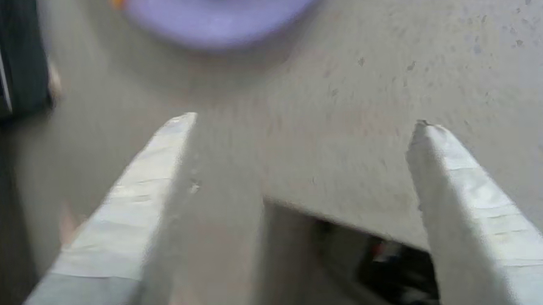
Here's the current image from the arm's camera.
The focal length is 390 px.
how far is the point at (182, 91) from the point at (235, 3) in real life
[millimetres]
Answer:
Best guess: 80 mm.
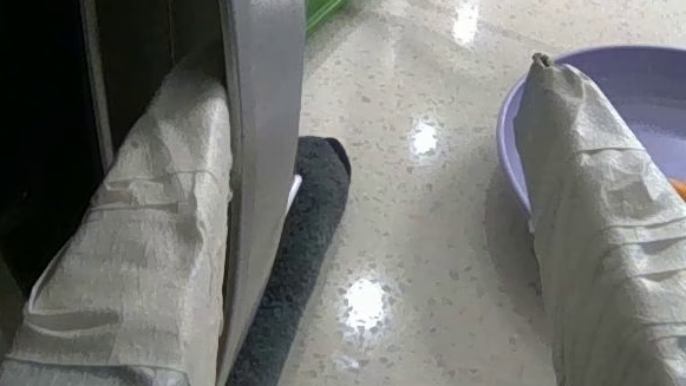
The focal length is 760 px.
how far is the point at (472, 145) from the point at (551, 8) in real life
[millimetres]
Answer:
Best guess: 144 mm.
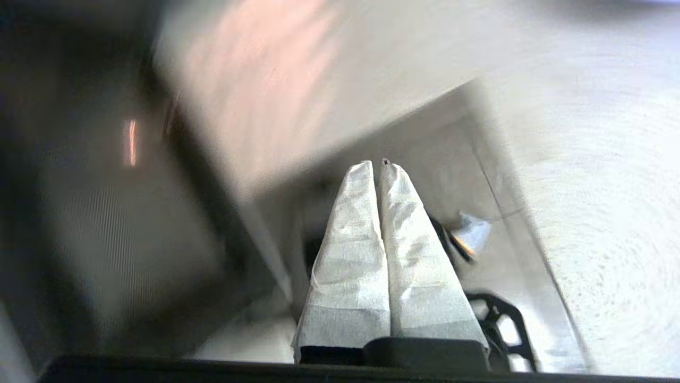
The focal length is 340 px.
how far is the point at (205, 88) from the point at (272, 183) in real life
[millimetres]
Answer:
Best guess: 154 mm.
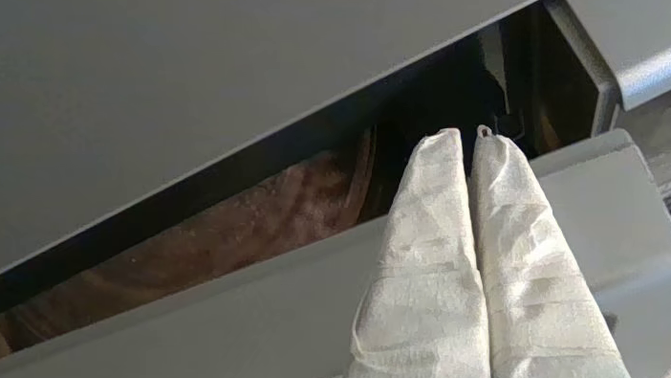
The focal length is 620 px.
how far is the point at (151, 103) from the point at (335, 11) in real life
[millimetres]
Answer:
Best guess: 53 mm.
